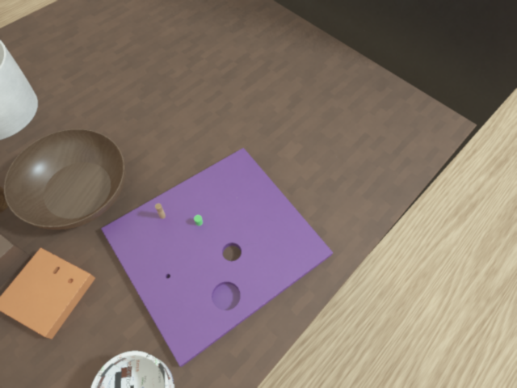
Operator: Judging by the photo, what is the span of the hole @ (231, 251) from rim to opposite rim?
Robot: 1.0 inches
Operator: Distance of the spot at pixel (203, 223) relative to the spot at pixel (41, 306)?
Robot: 8.0 inches
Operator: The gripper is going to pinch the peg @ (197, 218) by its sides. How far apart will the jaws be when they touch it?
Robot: 0.4 inches
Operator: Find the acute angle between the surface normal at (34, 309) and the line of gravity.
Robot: 0 degrees
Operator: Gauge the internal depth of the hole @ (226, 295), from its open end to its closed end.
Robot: 0.4 inches
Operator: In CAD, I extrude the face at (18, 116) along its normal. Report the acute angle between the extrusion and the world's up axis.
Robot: 87 degrees
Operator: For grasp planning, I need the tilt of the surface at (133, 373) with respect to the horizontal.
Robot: 0 degrees
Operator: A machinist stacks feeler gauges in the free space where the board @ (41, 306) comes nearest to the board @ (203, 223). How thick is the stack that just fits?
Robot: 1.3 inches
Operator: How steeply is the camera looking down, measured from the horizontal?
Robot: 61 degrees
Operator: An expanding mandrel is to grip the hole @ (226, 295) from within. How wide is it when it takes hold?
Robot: 1.3 inches
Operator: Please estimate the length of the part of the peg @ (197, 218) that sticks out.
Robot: 0.5 inches
